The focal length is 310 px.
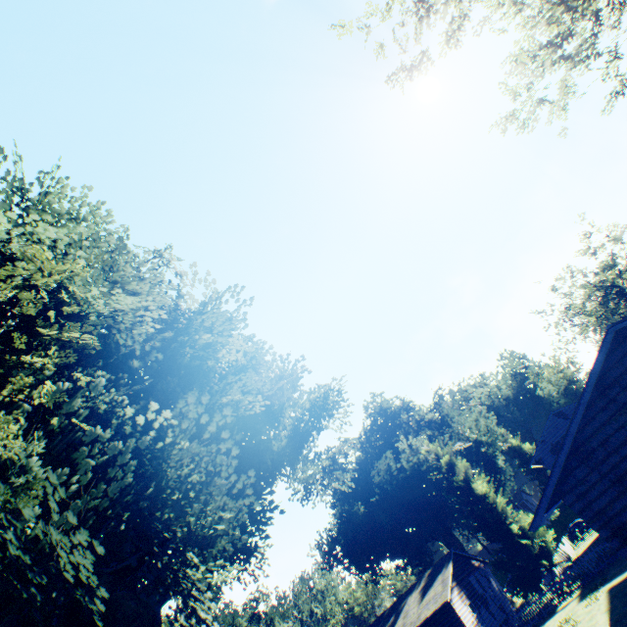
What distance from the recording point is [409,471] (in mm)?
39188

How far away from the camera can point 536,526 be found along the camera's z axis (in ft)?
31.1

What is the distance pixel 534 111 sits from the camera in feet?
57.8

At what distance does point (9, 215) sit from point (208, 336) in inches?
470

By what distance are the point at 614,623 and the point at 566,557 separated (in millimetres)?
26178

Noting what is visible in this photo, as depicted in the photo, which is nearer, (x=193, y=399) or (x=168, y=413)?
(x=168, y=413)

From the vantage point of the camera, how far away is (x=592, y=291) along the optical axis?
4109 cm

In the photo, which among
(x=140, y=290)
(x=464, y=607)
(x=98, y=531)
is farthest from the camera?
(x=464, y=607)

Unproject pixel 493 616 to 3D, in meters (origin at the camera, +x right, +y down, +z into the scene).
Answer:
(14.55, 24.54, 25.38)

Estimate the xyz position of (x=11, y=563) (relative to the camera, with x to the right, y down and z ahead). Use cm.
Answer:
(-922, 764, 956)

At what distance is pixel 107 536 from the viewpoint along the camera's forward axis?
484 inches

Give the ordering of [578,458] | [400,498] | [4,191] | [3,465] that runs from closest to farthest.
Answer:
[578,458], [3,465], [4,191], [400,498]

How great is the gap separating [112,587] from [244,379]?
40.0 feet

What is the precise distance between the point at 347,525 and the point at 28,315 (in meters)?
39.6

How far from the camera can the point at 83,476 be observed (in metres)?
11.1

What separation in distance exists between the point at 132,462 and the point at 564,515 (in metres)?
69.6

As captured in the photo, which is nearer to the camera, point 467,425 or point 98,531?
point 98,531

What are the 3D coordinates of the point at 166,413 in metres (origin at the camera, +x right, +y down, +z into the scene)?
(-7.14, 4.86, 15.18)

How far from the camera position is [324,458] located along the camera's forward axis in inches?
1245

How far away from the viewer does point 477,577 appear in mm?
28625

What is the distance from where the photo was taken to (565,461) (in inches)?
390

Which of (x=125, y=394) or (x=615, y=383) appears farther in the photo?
(x=125, y=394)

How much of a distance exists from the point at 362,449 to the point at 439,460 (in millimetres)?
14873
